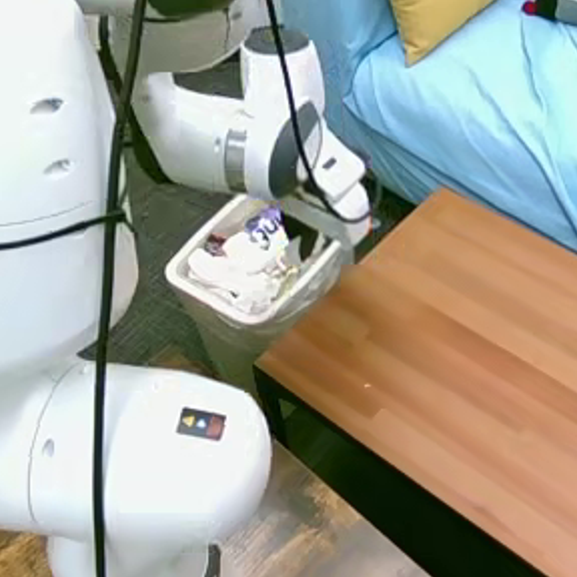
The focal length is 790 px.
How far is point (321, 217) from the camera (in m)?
0.954
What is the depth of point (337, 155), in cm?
91.4
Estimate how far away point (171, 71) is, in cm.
65.0
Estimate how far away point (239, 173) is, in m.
0.785
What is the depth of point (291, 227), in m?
1.029
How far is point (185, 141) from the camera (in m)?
0.774
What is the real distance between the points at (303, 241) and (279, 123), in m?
0.283
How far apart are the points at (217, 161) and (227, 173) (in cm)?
1.6
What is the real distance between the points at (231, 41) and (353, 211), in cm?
36.1
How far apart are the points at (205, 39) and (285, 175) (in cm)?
21.5
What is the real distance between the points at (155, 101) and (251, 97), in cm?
15.5
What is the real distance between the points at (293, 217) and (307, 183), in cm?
21.2
